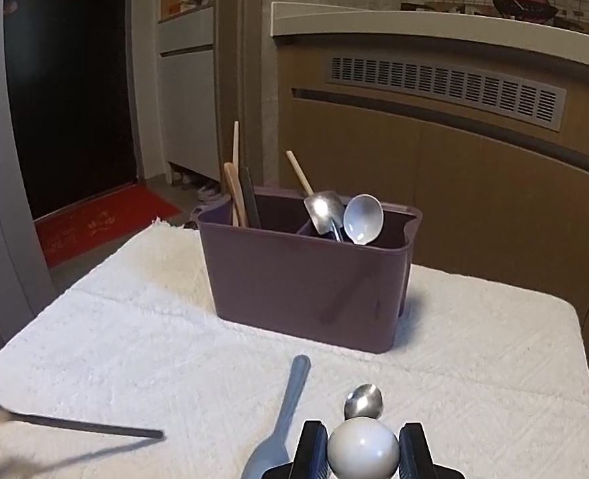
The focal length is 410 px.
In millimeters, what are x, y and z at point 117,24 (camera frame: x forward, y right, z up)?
(2008, -1047, 1276)

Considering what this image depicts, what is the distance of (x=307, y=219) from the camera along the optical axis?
0.397 meters

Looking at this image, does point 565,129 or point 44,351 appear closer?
point 44,351

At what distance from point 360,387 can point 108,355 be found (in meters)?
0.242

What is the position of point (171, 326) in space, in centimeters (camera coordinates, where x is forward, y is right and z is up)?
(39.6, -12.5, -8.1)

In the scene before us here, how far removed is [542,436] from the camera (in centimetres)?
24.8

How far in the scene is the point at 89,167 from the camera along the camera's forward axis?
88.73 inches

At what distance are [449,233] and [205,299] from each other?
2.011 ft

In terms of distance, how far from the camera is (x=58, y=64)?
190.2 centimetres

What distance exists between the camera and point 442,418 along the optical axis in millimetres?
277

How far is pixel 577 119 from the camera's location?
56.8 centimetres

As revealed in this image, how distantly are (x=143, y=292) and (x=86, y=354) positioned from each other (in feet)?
0.350

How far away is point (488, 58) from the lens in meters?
0.667

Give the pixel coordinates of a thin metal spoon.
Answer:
[365, 401]

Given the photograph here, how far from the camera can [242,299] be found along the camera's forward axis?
37.8 cm

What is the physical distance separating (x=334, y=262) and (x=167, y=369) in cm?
17.4

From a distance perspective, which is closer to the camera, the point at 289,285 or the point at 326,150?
the point at 289,285

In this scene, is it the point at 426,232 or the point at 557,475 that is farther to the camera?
the point at 426,232
